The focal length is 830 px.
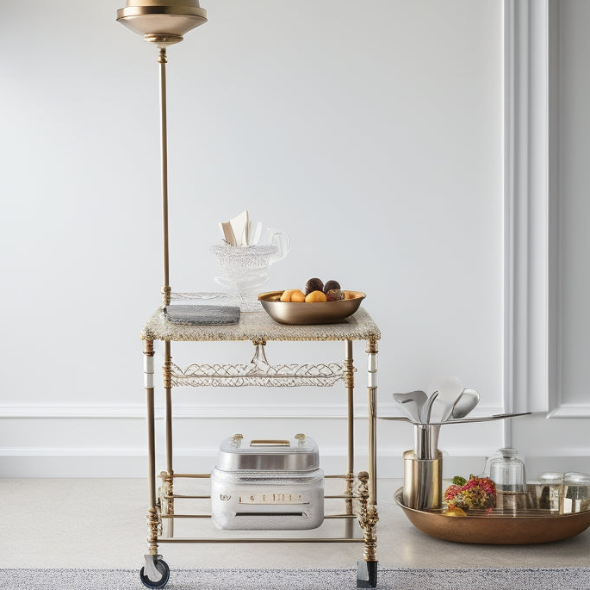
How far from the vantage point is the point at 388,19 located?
3.19m

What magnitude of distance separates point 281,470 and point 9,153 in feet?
5.64

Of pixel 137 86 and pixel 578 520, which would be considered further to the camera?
pixel 137 86

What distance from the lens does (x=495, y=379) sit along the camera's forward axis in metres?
3.30

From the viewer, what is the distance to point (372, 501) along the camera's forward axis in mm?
2391

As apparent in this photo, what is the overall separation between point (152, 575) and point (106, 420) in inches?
42.6

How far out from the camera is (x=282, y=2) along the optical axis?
3.19m

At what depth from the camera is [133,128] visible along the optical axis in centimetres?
324

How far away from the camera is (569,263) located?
3.23 m

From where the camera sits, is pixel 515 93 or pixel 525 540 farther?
pixel 515 93

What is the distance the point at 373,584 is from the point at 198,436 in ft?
3.87

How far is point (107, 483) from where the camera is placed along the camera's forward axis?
328 cm

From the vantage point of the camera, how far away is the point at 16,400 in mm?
3353

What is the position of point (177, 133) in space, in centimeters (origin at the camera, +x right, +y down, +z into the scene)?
(-46, -63, 325)

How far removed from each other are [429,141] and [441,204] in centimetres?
25

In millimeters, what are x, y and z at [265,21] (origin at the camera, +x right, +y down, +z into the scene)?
(-113, -1054, 3195)

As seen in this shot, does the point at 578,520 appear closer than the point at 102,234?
Yes

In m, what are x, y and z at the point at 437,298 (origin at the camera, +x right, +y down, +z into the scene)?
(0.57, 0.01, 3.29)

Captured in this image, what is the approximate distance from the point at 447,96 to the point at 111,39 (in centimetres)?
132

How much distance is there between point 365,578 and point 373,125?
1711 mm

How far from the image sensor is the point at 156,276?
3.30m
